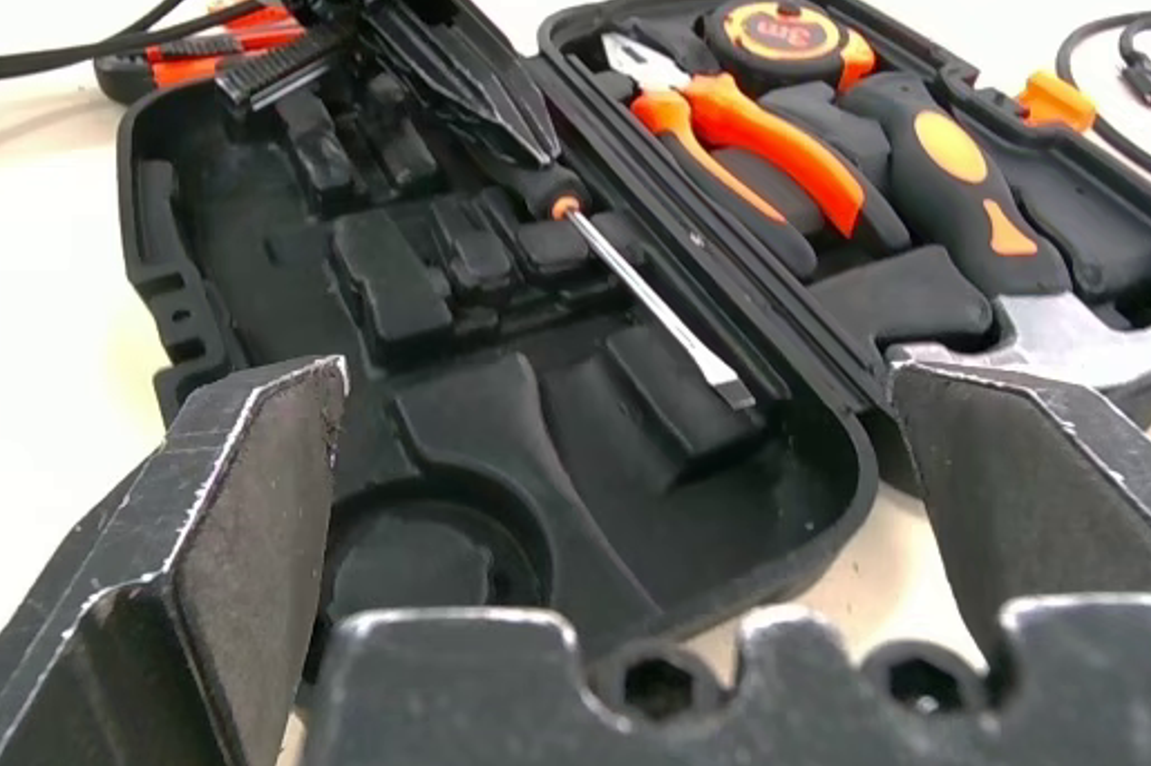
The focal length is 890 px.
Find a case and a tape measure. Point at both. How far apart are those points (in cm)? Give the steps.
Case: pixel (539, 454), depth: about 20.0 cm
Tape measure: pixel (774, 41), depth: about 34.2 cm
Gap in the image plane: about 16.7 cm
Depth gap = 34.2 - 20.0 = 14.2 cm
Straight-line distance = sqrt(gap in the image plane^2 + depth gap^2) = sqrt(16.7^2 + 14.2^2) = 21.9 cm
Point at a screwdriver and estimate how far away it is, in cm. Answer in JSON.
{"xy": [550, 190], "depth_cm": 27.1}
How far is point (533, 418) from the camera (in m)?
0.207
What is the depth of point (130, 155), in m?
0.268
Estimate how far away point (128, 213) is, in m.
0.249
